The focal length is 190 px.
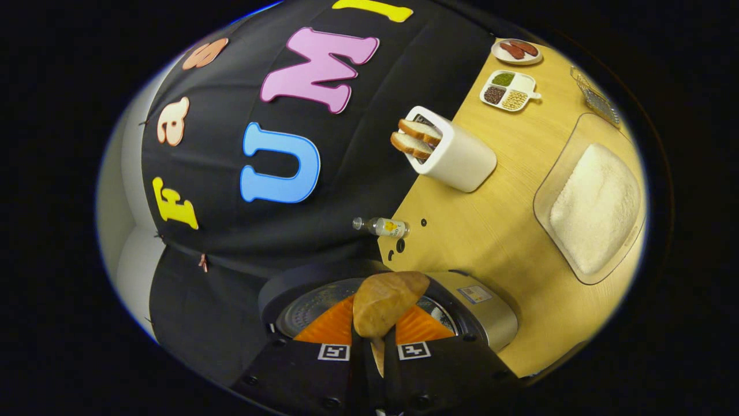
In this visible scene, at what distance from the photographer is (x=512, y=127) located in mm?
278

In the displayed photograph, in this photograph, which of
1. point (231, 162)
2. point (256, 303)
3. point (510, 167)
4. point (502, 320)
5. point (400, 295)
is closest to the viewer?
point (400, 295)

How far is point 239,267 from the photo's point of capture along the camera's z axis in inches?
27.05

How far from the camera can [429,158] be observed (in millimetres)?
314

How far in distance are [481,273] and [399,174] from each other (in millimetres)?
521

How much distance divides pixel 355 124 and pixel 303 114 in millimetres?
172

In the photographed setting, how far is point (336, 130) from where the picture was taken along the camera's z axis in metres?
0.53

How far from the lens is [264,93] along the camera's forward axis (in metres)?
0.39

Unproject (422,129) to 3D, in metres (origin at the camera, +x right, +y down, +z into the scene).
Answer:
(0.103, -0.187, 0.323)

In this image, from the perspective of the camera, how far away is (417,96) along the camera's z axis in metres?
0.48

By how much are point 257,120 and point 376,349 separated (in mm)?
678

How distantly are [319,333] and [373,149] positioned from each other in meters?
0.61

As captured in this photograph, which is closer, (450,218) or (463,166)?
(463,166)

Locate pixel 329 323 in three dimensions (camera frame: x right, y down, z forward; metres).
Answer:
(-0.024, 0.074, 0.089)

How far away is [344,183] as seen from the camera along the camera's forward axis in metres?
0.68

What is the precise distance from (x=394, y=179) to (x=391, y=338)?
689 mm

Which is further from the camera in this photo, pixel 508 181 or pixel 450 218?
pixel 450 218

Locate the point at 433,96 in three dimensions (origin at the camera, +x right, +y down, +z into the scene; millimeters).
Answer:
(214, -443, 484)

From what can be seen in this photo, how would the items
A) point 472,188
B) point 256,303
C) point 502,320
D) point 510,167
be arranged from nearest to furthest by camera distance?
point 502,320 → point 510,167 → point 472,188 → point 256,303

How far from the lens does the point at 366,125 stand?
537 millimetres

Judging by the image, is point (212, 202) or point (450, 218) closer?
point (450, 218)

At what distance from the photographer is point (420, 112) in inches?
14.19

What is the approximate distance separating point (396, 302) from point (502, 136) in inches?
17.34
